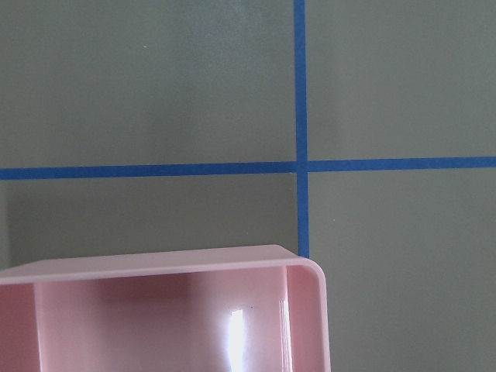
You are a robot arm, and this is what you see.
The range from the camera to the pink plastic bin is 31.9cm.
